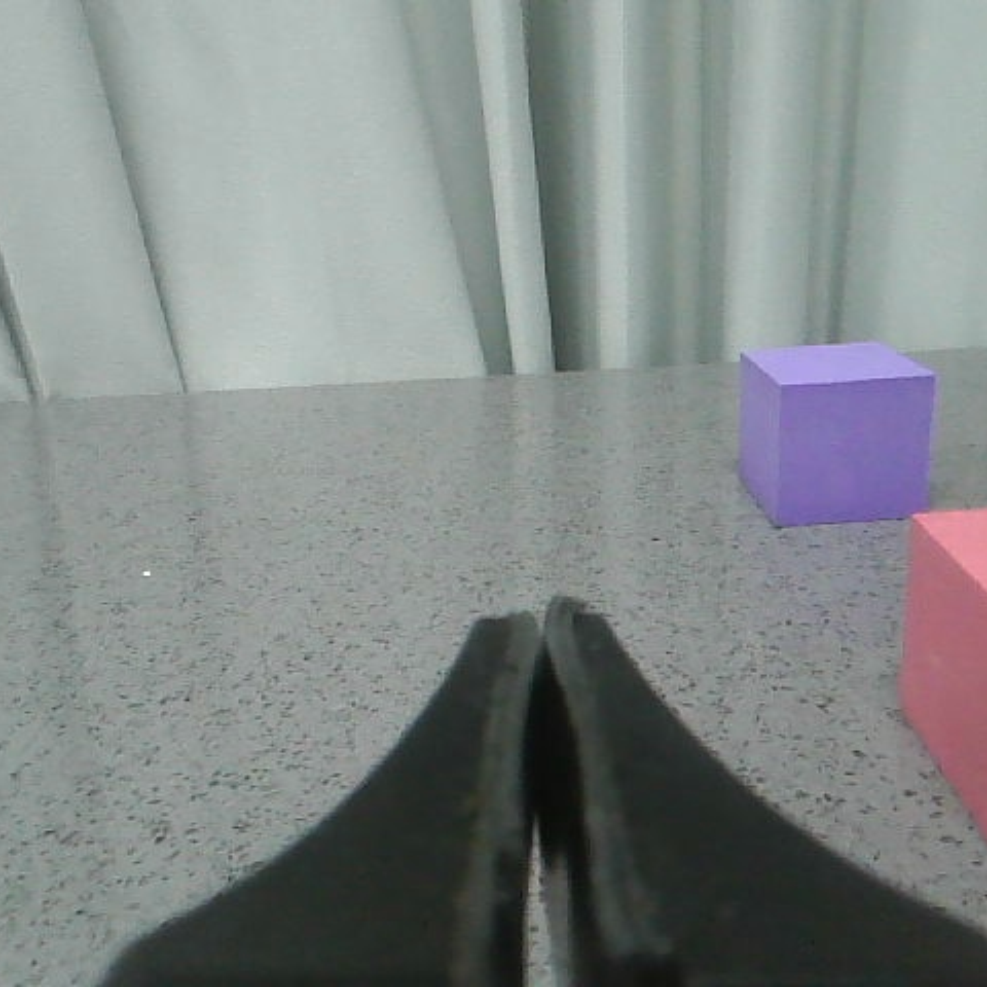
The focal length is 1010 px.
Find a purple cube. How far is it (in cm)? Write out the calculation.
Pixel: (833, 416)
Edge pixels: (741, 433), (930, 433)
Size in the image = 930 - 741 = 189 px
Actual size ~ 7.8 cm
Distance from the camera = focal length * actual size / size in the image = 1010 * 7.8 / 189 = 41.7 cm
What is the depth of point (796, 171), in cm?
63.2
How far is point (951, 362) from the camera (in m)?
0.630
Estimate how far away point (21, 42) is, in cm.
57.8
